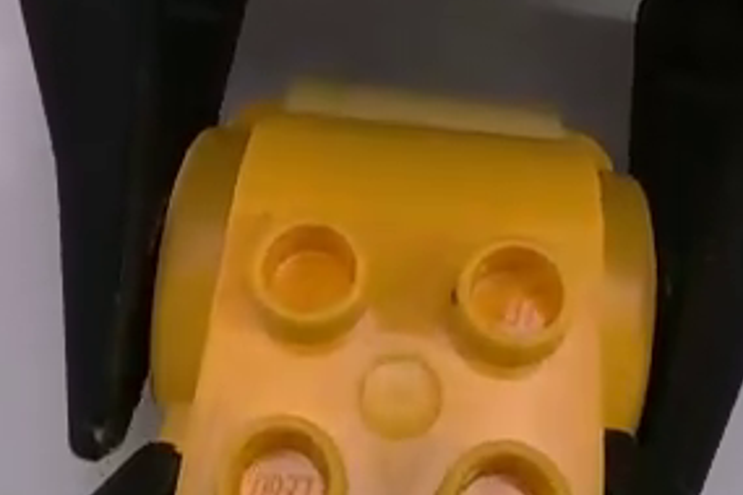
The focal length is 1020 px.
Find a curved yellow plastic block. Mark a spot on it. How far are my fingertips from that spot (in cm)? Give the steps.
Where the fingertips would meet: at (387, 493), depth: about 9.5 cm
Curved yellow plastic block: at (407, 285), depth: about 8.6 cm
Forward = object depth - fingertip depth = 8.6 - 9.5 = -0.9 cm
Right of the fingertips: about 0.2 cm
Down from the fingertips: about -2.1 cm
Distance = sqrt(forward^2 + right^2 + down^2) = sqrt((-0.9)^2 + 0.2^2 + (-2.1)^2) = 2.3 cm
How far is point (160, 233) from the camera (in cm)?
10.8
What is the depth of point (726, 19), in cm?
11.0
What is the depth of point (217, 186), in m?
0.098
